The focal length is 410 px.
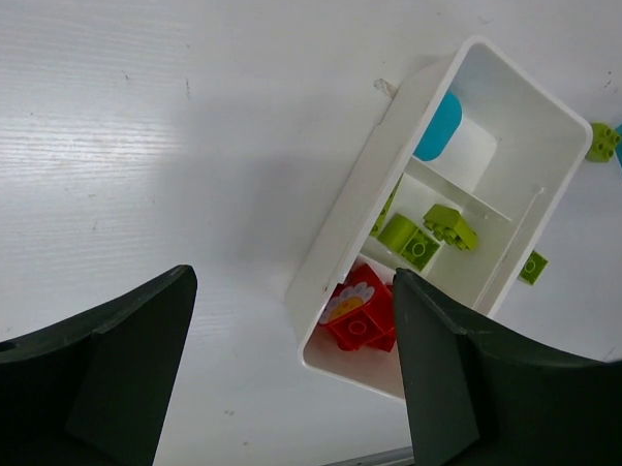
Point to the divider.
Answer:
[464,191]

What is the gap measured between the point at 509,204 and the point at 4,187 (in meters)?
0.412

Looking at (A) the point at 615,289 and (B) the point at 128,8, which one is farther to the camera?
(A) the point at 615,289

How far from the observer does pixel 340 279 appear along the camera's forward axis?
0.289 meters

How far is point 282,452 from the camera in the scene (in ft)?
1.364

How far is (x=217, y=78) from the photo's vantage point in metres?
0.323

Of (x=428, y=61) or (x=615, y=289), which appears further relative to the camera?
(x=615, y=289)

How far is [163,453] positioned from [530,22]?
0.542 metres

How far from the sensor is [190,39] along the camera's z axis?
31.2cm

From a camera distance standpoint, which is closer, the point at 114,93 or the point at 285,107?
the point at 114,93

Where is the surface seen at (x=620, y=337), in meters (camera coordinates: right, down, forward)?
(0.396, 0.134, 0.521)

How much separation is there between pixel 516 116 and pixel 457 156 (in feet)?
0.216

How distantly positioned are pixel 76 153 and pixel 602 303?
590mm

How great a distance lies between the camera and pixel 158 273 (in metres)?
0.342

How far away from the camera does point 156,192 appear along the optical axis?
1.076ft

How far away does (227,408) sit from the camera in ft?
1.270

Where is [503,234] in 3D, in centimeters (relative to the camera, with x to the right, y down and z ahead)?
(16.7, 0.1, 35.2)

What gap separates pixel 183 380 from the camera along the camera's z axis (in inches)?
14.51
